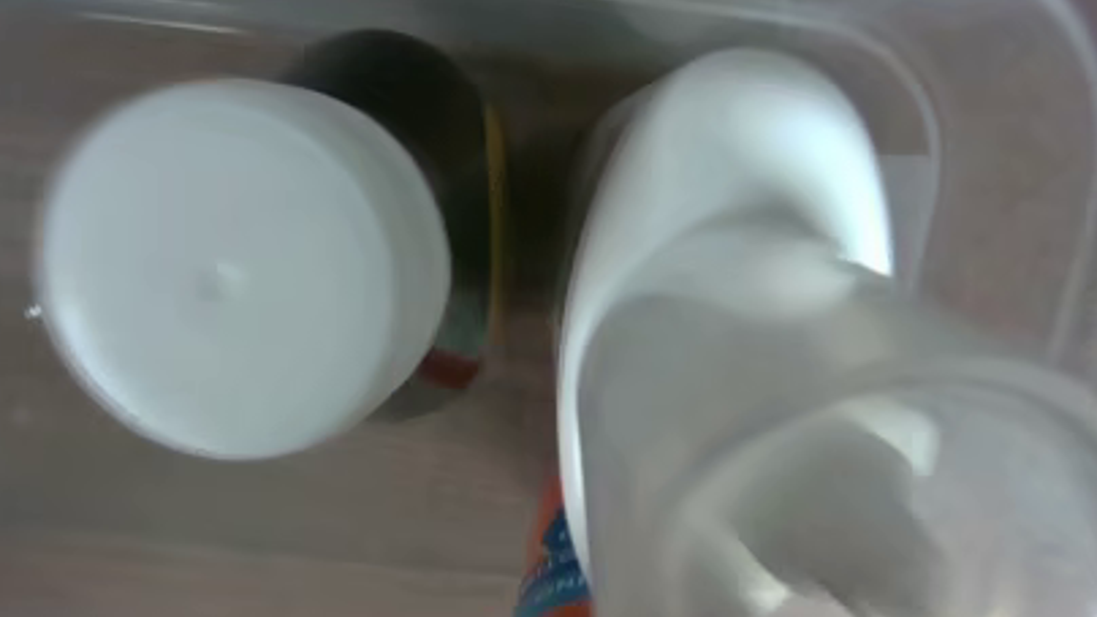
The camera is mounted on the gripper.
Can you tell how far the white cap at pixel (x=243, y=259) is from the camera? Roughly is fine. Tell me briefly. In camera coordinates, the white cap at pixel (x=243, y=259) has a depth of 0.07 m.
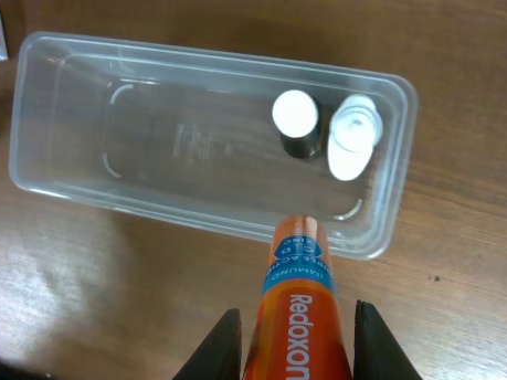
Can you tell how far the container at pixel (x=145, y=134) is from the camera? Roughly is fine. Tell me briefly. In camera coordinates, the container at pixel (x=145, y=134) has a depth of 0.39 m.
